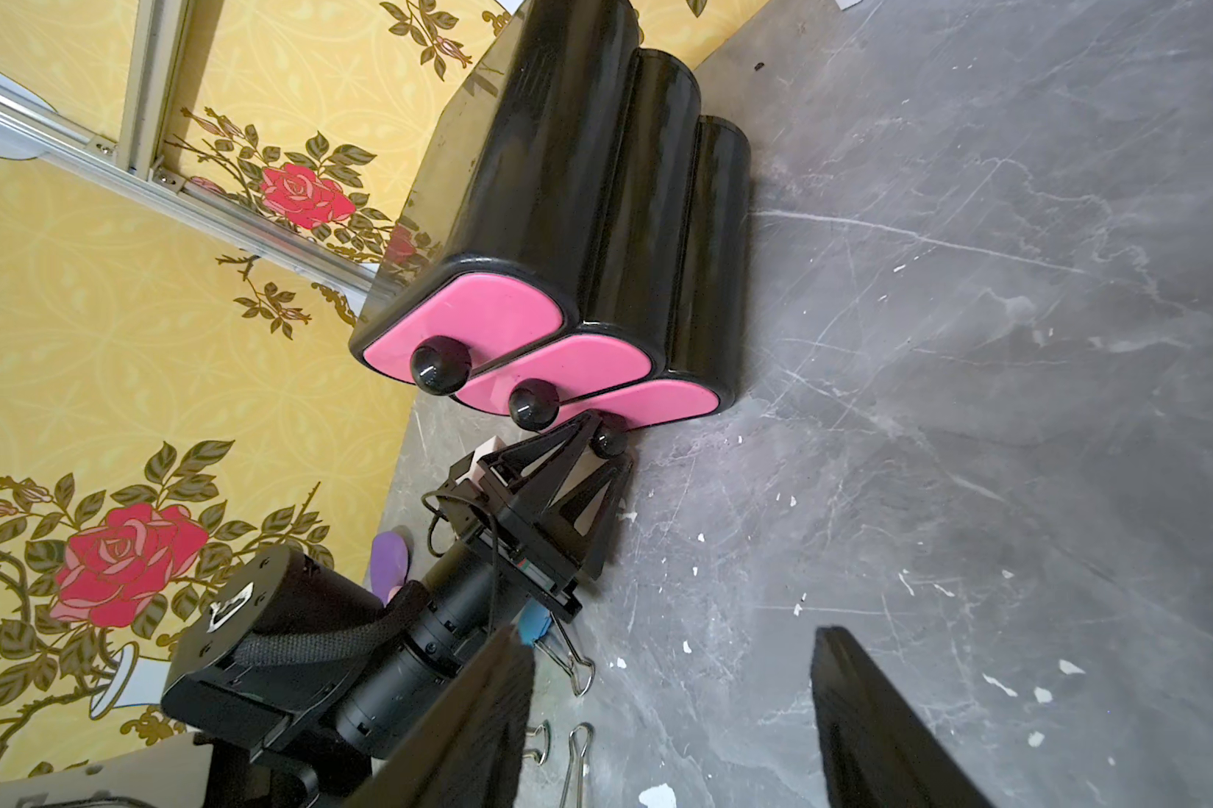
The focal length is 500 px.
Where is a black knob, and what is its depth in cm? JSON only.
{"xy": [443, 356], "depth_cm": 26.4}
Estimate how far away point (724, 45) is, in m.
0.501
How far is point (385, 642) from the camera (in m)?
0.261
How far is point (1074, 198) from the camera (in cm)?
22.5
